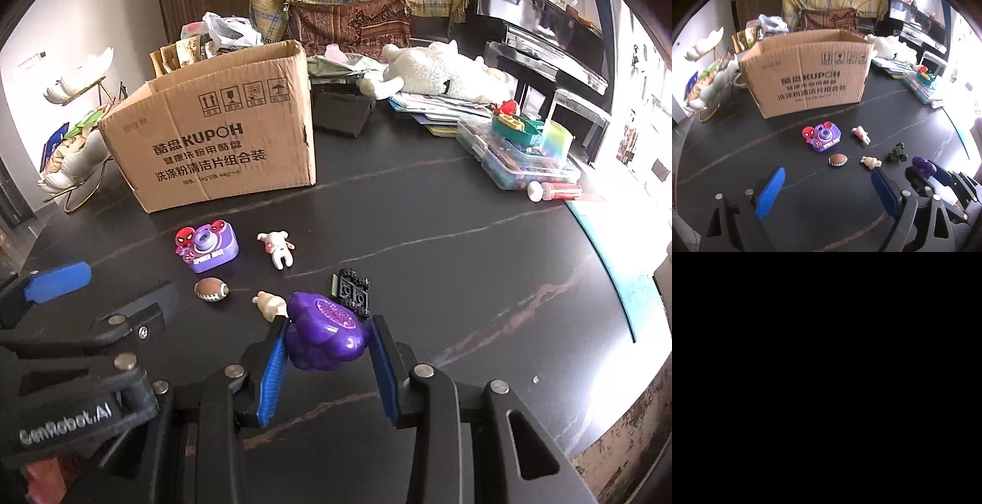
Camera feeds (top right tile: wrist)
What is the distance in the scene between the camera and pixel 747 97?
1.005 feet

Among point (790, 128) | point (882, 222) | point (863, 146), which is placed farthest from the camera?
point (790, 128)

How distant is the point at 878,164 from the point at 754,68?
0.833ft

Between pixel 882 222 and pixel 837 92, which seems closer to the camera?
pixel 882 222

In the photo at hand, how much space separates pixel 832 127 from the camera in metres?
0.22

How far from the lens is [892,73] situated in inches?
14.29

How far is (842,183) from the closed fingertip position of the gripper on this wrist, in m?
0.07

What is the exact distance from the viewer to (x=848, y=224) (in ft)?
0.48

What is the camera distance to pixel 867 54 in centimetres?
16.5

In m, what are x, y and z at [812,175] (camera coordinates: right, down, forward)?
(-0.024, 0.067, 0.190)

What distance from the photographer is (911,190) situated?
16.6 cm

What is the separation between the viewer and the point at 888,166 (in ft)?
0.64

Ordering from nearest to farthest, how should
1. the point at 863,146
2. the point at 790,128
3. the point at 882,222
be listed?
the point at 882,222, the point at 863,146, the point at 790,128

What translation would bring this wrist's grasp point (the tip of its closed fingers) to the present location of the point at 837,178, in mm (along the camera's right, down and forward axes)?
(18, 37, 57)

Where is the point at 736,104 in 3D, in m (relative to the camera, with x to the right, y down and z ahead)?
(-0.288, -0.097, 0.292)

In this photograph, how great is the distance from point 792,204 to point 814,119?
6.79 inches

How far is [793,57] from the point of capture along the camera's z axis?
0.493 feet

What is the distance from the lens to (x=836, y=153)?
21.1 cm

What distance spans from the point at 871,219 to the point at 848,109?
231 mm

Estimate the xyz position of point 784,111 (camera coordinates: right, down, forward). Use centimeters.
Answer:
(-9.3, -5.0, 25.1)

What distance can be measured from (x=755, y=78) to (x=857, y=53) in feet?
0.58

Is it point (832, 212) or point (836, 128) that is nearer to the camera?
point (832, 212)

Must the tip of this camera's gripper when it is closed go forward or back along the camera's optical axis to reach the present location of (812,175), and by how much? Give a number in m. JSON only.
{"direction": "forward", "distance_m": 0.060}

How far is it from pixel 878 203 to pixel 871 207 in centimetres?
1.5

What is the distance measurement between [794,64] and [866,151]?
0.20 metres

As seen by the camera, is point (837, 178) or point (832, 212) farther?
point (837, 178)

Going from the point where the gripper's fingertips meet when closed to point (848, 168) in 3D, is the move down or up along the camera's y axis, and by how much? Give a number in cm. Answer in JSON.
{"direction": "down", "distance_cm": 2.2}
